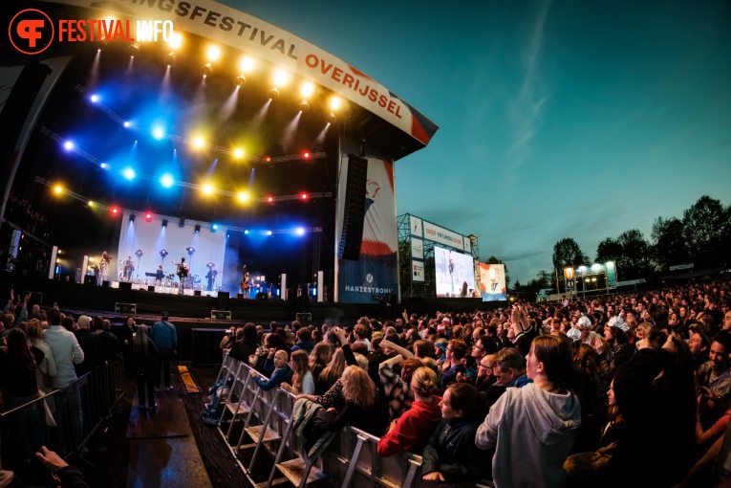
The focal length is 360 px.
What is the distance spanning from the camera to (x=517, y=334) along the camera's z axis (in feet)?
14.9

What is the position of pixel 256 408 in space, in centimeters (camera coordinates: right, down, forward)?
(-175, 264, 578)

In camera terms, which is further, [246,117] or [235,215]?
[235,215]

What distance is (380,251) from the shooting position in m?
18.4

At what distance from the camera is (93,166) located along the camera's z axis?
16.4 m

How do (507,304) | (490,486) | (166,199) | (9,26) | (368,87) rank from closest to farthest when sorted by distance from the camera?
(490,486), (9,26), (368,87), (166,199), (507,304)

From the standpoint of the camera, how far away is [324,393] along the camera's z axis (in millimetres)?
3990

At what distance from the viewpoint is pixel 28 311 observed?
969cm

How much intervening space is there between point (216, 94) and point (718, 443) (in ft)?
55.9

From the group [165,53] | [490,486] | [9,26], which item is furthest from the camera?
[165,53]

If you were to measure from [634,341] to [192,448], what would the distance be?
745 centimetres

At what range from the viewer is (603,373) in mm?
4613

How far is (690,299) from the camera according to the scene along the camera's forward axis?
14.1m

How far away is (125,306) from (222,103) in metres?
9.12

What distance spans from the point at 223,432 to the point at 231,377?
1.33 meters

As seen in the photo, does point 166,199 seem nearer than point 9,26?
No

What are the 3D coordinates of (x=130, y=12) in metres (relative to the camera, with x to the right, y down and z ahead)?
(-7.03, -6.90, 10.74)

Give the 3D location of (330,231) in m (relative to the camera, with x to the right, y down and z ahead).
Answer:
(-1.83, -0.67, 18.59)

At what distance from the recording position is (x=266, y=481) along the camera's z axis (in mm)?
4273

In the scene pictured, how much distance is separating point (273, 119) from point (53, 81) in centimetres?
781

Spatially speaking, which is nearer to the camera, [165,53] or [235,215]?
[165,53]

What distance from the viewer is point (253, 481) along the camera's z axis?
421 cm

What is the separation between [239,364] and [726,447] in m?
6.43
